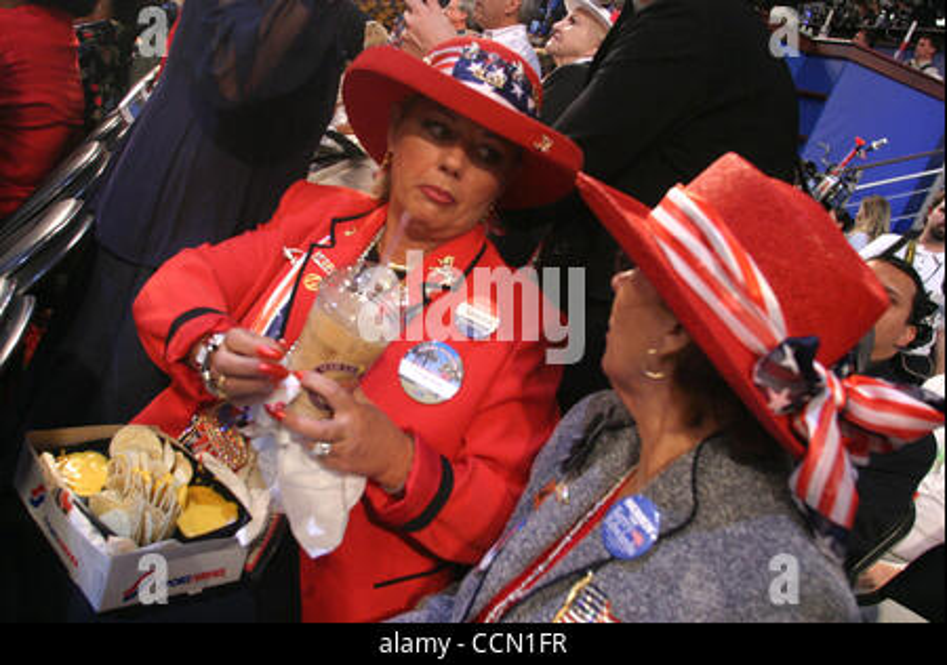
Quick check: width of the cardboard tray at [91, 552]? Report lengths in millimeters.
Around 209 mm across.
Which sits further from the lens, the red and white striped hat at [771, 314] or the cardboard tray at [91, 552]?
The cardboard tray, by depth.
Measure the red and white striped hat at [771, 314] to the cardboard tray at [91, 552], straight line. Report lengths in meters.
Around 0.632 m, point to point.
